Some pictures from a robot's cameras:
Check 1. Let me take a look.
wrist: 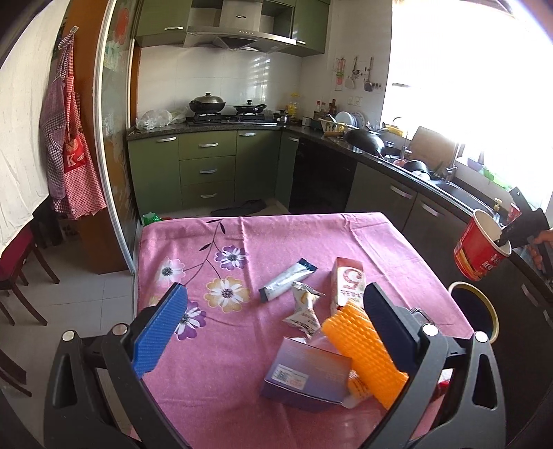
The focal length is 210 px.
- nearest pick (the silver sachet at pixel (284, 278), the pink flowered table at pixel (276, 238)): The silver sachet
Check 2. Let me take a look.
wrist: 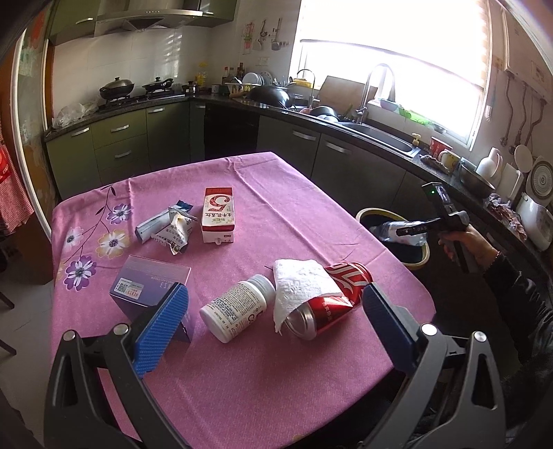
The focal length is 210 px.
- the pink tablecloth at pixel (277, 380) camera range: 18.3cm
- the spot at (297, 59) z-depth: 130.0cm
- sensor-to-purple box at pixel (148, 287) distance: 16.6cm
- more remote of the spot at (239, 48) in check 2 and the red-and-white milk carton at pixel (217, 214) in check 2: The spot at (239, 48) in check 2
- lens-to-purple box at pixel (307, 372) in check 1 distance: 16.2cm
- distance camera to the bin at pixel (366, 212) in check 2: 55.6cm
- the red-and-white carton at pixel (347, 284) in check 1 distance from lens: 31.8cm
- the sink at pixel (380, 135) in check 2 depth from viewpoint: 101.5cm
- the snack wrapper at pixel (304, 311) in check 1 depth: 26.6cm
